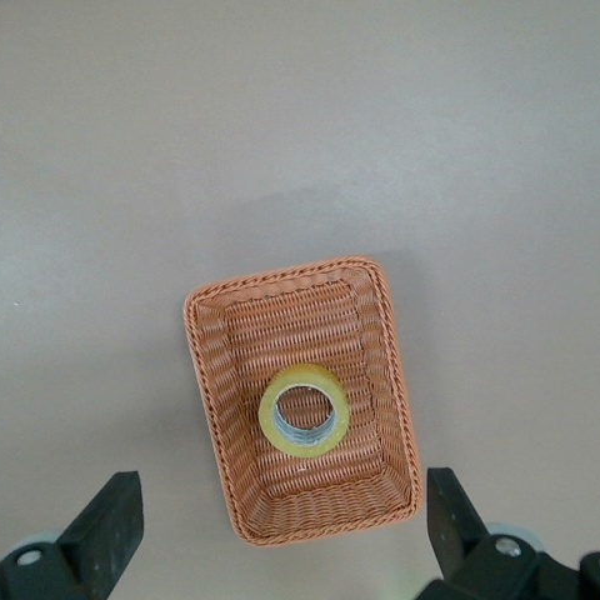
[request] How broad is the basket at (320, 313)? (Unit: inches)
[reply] 9.4 inches.
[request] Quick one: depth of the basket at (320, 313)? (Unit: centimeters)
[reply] 62.3 centimeters.
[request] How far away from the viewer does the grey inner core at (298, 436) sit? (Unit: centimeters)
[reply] 62.3 centimeters.
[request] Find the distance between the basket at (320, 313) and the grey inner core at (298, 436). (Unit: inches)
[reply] 6.4 inches.
